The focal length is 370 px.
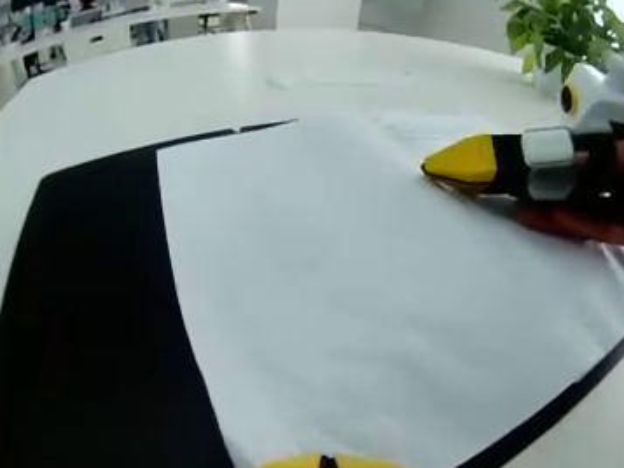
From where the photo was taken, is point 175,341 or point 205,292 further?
point 205,292

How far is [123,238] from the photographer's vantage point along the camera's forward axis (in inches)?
7.97

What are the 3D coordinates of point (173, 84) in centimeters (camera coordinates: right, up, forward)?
(-19.2, 21.4, 46.3)

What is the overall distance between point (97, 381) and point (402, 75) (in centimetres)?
59.5

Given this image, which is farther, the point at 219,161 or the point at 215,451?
the point at 219,161

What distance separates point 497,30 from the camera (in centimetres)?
220.3

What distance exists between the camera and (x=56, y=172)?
10.70 inches

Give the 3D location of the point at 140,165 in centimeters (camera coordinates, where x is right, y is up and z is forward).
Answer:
(-13.8, 6.0, 27.4)

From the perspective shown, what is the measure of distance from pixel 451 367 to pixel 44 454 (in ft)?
0.582

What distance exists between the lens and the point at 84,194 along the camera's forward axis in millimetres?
241

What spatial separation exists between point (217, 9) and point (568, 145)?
2.464 meters

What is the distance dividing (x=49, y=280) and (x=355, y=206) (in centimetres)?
19.1

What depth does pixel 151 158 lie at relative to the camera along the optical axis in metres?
0.283

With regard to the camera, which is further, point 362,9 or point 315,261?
point 362,9

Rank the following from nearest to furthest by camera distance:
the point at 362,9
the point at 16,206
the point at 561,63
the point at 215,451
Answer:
the point at 215,451, the point at 16,206, the point at 561,63, the point at 362,9

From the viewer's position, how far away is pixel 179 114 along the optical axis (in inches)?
14.36

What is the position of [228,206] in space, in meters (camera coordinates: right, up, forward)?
(-0.052, 0.018, 0.228)

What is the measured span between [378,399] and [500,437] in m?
0.055

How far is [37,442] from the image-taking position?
0.102 m

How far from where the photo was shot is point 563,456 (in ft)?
0.359

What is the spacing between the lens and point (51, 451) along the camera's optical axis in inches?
3.96

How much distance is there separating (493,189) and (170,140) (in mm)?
268

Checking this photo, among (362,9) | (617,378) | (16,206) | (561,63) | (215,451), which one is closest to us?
(215,451)
